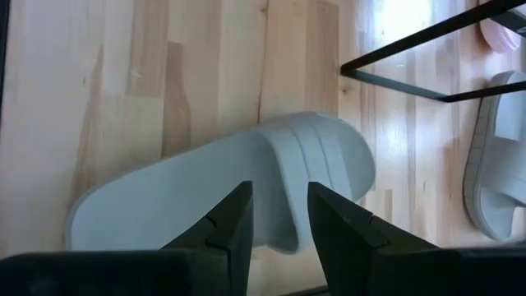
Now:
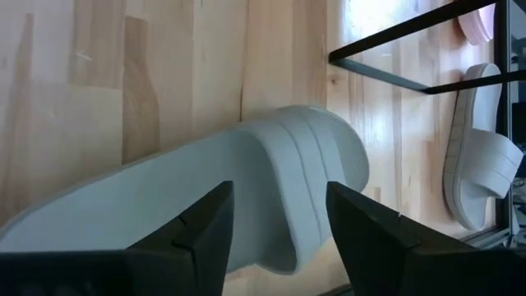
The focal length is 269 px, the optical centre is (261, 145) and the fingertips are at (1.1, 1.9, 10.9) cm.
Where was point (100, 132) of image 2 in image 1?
[146, 130]
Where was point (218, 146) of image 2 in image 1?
[236, 145]
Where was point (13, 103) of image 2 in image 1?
[89, 109]
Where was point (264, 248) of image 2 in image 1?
[272, 233]
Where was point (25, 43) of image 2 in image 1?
[98, 65]
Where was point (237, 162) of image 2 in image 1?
[250, 159]
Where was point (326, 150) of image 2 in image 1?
[330, 153]
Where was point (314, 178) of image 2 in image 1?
[317, 177]
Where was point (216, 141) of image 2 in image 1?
[235, 140]
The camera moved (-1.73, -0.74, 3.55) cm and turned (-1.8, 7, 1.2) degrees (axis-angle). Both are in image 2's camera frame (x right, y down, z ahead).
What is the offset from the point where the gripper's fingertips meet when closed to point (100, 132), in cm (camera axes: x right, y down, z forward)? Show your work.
Same point in image 1: (146, 130)
Lens distortion: small
With the camera's turn undone = (146, 130) rotated by (1.8, -7, -1.2) degrees = (104, 123)
Parallax in y = 123 - 132 = -9 px, too small to triangulate
Depth by eye ≈ 16.5 cm
Right of the camera = (x - centre x) · depth / focal length = (100 - 261) · 16.5 / 269 = -9.9 cm
Down from the camera = (y - centre y) · depth / focal length = (132 - 145) · 16.5 / 269 = -0.8 cm
From the fingertips = (right, down, depth) - fingertips = (-9.9, -0.8, 16.5) - (1.1, 1.9, 10.9) = (-11.0, -2.7, 5.6) cm
Between the fingers? no
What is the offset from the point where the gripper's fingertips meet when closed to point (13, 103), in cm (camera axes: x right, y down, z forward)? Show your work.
Same point in image 1: (89, 109)
Lens distortion: small
With the camera's turn undone = (89, 109) rotated by (1.8, -7, -1.2) degrees = (37, 101)
Parallax in x = 37 - 13 = 24 px
Pixels from centre = 37 - 261 = -224 px
Depth = (focal length · move right - pixels from centre · move ahead) / parallax = (269 · (-1.73) - (-224) · 3.55) / 24 = (-465.37 - (-795.2)) / 24 = 329.83 / 24 = 13.7 cm
Right of the camera ≈ -12.8 cm
Down from the camera ≈ -2.2 cm
From the fingertips = (right, down, depth) - fingertips = (-12.8, -2.2, 13.7) - (1.1, 1.9, 10.9) = (-13.9, -4.1, 2.8) cm
Between the fingers? no
